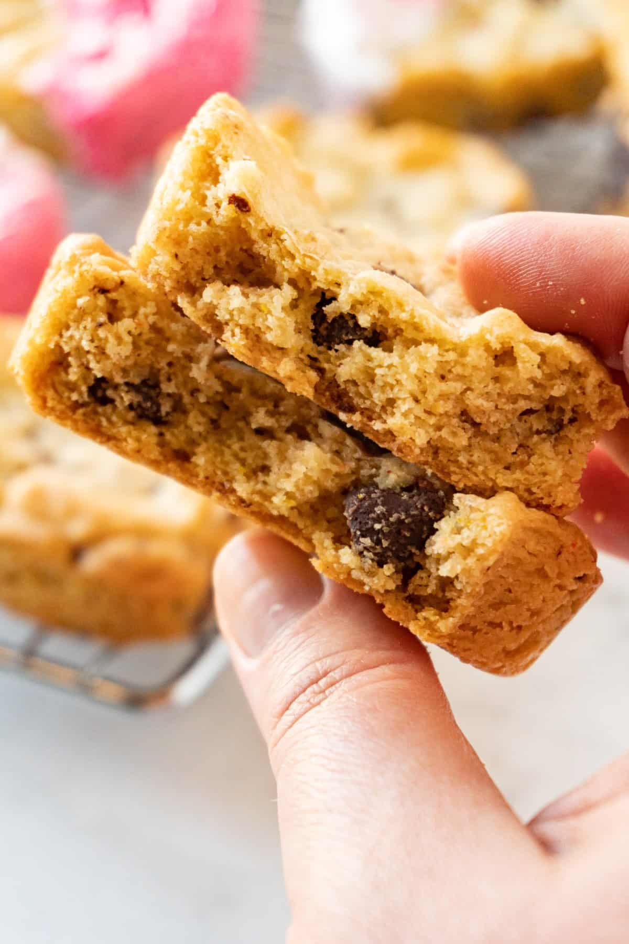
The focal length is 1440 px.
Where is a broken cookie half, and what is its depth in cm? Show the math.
Position in the image: (296, 468)
Edge pixels: (32, 312), (560, 624)
Size in the image = √((560 − 32)² + (624 − 312)²) = 613 px
Physical size ≈ 7.7 cm
Distance from the camera = focal length × physical size / size in the image = 1440 × 7.7 / 613 = 18.1 cm
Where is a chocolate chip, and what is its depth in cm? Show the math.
Position in the image: (393, 520)
Edge pixels: (351, 535), (446, 501)
Size in the image = √((446 − 351)² + (535 − 501)²) = 101 px
Physical size ≈ 1.2 cm
Distance from the camera = focal length × physical size / size in the image = 1440 × 1.2 / 101 = 17.1 cm
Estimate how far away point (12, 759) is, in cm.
26.8
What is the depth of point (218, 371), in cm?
18.7
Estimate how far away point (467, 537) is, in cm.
17.2
